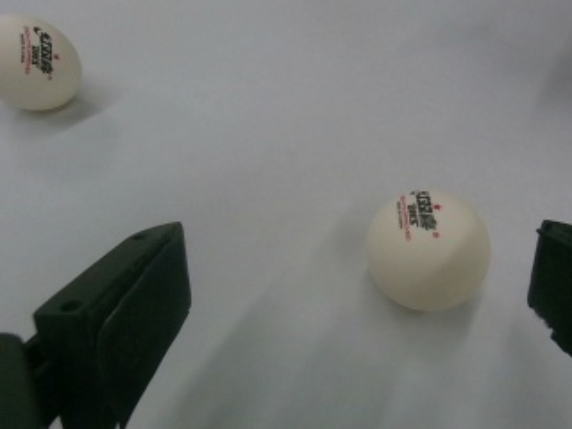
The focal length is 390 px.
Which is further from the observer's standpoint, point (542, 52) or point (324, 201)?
point (542, 52)

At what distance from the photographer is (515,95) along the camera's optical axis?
0.759ft

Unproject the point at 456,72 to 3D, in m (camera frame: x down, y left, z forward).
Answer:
(-0.093, -0.112, 0.244)

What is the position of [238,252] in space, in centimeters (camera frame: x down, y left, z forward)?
(1.4, 1.7, 14.8)

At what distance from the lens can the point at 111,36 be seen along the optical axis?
244 mm

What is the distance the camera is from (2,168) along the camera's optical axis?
0.558ft

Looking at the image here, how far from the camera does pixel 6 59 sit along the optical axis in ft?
0.546

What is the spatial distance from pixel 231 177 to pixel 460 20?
0.809ft

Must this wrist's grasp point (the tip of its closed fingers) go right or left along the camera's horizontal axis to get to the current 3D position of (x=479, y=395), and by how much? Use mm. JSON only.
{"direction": "right", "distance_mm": 41}

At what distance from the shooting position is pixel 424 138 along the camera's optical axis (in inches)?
7.78

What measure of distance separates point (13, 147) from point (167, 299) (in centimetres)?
14.0

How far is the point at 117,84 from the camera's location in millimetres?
212

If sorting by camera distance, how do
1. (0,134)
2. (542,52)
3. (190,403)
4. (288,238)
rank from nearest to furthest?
(190,403)
(288,238)
(0,134)
(542,52)

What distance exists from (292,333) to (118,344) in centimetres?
7.0

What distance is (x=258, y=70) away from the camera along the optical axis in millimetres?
230

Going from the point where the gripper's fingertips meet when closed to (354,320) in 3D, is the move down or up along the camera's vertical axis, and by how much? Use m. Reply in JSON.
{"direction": "down", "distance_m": 0.029}

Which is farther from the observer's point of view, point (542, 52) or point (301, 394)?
point (542, 52)

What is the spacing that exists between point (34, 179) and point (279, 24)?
0.604 ft

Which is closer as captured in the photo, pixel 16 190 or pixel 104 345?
pixel 104 345

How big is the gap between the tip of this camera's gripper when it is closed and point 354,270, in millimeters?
35

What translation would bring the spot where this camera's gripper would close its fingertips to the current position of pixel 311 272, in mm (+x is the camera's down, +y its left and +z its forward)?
(14, 10, 31)

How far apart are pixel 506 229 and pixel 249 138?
0.125 metres

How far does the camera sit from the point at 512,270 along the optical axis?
5.79 inches

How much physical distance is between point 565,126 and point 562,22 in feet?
0.538

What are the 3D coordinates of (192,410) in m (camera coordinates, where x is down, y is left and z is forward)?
(0.056, 0.026, 0.113)

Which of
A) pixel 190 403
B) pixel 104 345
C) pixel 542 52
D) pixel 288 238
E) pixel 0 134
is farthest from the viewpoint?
pixel 542 52

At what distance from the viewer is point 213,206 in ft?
0.531
